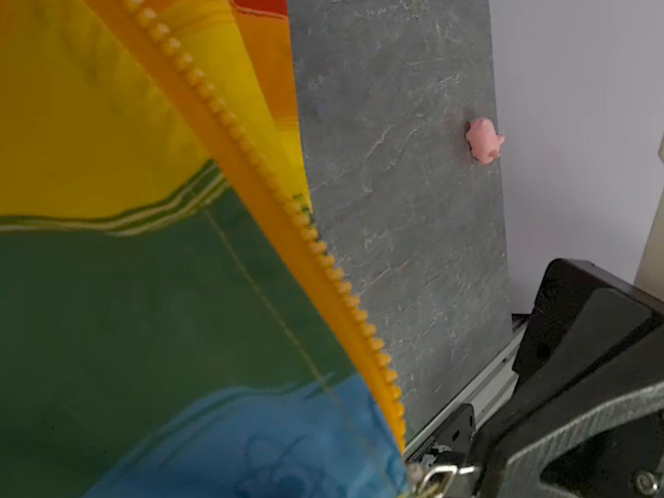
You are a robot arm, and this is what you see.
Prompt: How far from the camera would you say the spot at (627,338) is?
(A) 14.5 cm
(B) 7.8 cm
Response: A

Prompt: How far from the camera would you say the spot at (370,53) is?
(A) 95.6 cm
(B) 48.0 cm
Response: B

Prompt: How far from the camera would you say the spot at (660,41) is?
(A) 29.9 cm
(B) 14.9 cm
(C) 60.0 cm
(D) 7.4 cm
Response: C

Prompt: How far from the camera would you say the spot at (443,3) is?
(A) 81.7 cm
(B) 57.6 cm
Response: B

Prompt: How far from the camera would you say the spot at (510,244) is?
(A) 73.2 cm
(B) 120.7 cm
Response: A

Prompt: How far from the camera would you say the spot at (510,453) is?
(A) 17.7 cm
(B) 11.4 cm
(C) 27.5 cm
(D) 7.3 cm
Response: B

